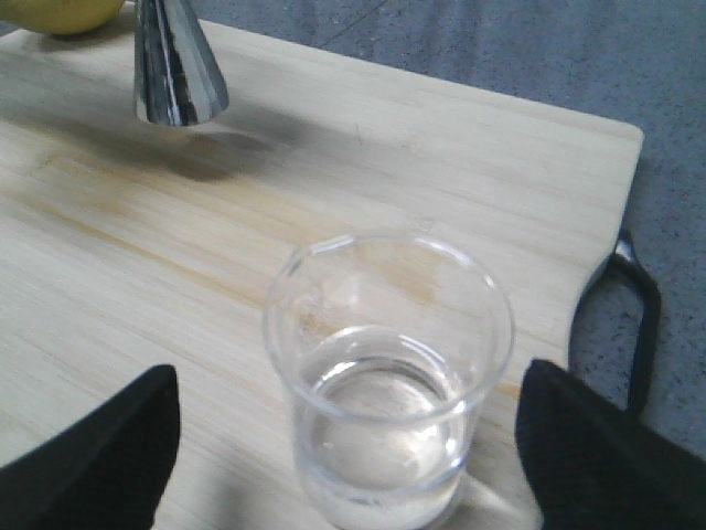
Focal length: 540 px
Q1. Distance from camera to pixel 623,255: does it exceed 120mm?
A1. yep

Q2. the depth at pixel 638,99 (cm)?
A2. about 33.6cm

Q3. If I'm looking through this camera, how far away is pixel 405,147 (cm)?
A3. about 25.7cm

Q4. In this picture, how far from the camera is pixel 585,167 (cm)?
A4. about 24.7cm

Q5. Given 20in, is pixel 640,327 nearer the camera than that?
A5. yep

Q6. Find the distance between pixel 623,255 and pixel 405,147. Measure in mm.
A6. about 106mm

